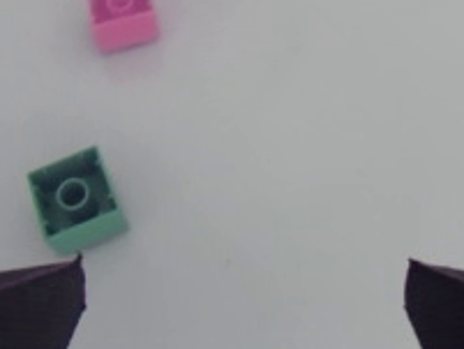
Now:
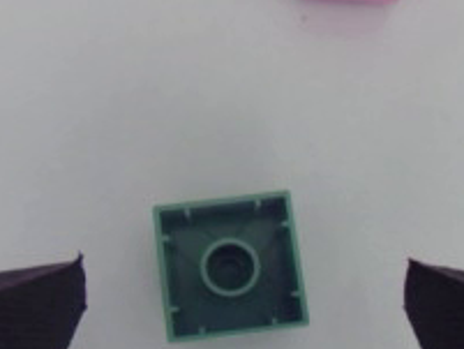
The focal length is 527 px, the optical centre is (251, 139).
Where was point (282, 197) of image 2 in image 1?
[92, 150]
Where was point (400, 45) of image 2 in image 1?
[167, 61]
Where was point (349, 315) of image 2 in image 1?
[163, 221]
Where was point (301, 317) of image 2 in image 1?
[114, 209]
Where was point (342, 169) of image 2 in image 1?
[141, 140]
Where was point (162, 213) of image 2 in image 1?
[30, 177]
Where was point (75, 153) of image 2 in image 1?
out of view
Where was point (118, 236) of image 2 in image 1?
[17, 214]
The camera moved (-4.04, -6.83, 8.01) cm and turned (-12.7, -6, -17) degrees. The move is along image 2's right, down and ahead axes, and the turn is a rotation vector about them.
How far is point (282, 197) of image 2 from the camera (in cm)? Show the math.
In image 1: (92, 150)
Lens distortion: too large to triangulate
Estimated depth: about 11.9 cm
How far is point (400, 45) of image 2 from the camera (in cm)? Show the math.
In image 1: (167, 61)
Lens distortion: too large to triangulate
Estimated depth: about 15.7 cm
